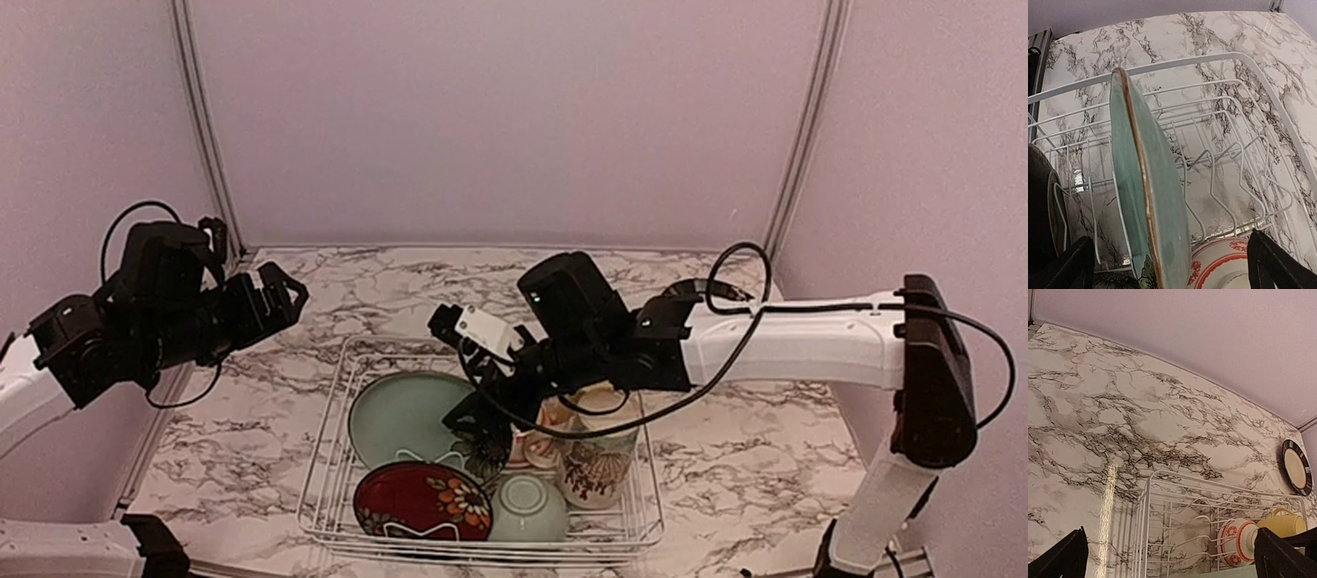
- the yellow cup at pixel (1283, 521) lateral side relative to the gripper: Right.
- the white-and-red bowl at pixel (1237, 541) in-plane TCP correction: 0.126 m to the right, then 0.223 m down.
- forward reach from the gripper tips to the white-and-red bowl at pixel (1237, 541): 0.155 m.
